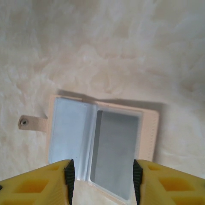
> camera to the card holder @ <103, 143> distance pls
(A) 19.7 cm
(B) 6.2 cm
(C) 11.1 cm
(A)
> How far do I shift left or right to line up with the snap @ <23, 122>?
(A) 11.8 cm left
(B) 11.8 cm right
(A)
> Measured only along the gripper's pointing direction, how far away from the fingertips is the snap @ <23, 122>?
(A) 14.4 cm
(B) 7.6 cm
(C) 27.5 cm
(D) 52.3 cm
(A)
